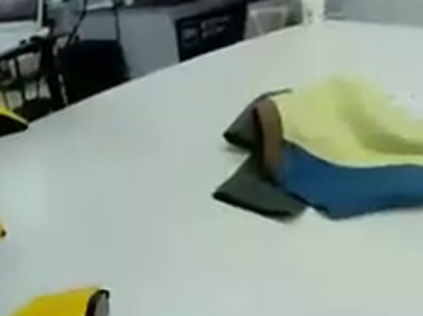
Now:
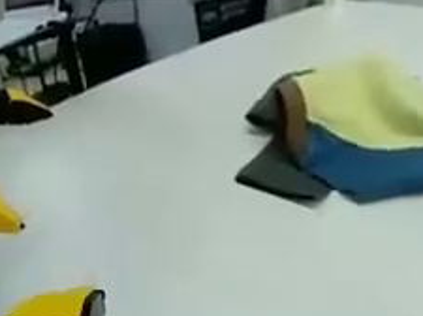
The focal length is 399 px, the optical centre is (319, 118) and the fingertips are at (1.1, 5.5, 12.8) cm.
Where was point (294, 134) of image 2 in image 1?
[270, 152]
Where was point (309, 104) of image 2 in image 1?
[285, 123]
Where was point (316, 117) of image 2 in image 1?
[292, 136]
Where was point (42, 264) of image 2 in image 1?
[23, 273]
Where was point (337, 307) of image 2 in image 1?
out of view
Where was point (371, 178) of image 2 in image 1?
[346, 195]
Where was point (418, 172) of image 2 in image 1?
[391, 188]
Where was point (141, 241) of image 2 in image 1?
[122, 253]
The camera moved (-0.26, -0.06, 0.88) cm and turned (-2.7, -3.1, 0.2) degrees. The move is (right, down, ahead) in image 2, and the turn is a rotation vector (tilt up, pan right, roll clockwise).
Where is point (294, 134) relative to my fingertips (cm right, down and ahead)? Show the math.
Same point in image 1: (270, 152)
Lens distortion: small
Corrected for the turn = (270, 152) rotated by (2.7, 3.1, -0.2) degrees = (292, 133)
Parallax in x = 292 - 294 = -2 px, too small to triangulate
Estimated depth: about 37.3 cm
Right of the camera = (x - centre x) * depth / focal length = (294 - 319) * 37.3 / 399 = -2.3 cm
Down from the camera = (y - centre y) * depth / focal length = (134 - 118) * 37.3 / 399 = 1.5 cm
Offset = (right, down, depth) - fingertips = (-2.3, 1.5, 37.3) - (1.1, 5.5, 12.8) = (-3.4, -4.0, 24.5) cm
Would the fingertips close on that exact spot? no
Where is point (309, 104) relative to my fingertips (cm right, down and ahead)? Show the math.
Same point in image 1: (285, 123)
Lens distortion: small
Corrected for the turn = (285, 123) rotated by (2.7, 3.1, -0.2) degrees = (307, 104)
Parallax in x = 307 - 309 = -2 px, too small to triangulate
Estimated depth: about 38.2 cm
Right of the camera = (x - centre x) * depth / focal length = (309 - 319) * 38.2 / 399 = -1.0 cm
Down from the camera = (y - centre y) * depth / focal length = (104 - 118) * 38.2 / 399 = -1.3 cm
Offset = (right, down, depth) - fingertips = (-1.0, -1.3, 38.2) - (1.1, 5.5, 12.8) = (-2.1, -6.8, 25.4) cm
Would the fingertips close on that exact spot? no
